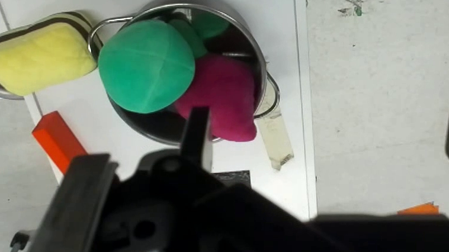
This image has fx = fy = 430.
**Question:** What's the minimum gripper opening that fits around the green plush toy seen at [147, 67]?
**Answer:** 2.4 inches

**Question:** Which has the lower depth value, the silver pot seen at [160, 124] or the green plush toy seen at [147, 67]?
**Answer:** The green plush toy

**Question:** Looking at this photo, what's the depth of the yellow plush seen at [37, 56]?
**Answer:** 12.4 inches

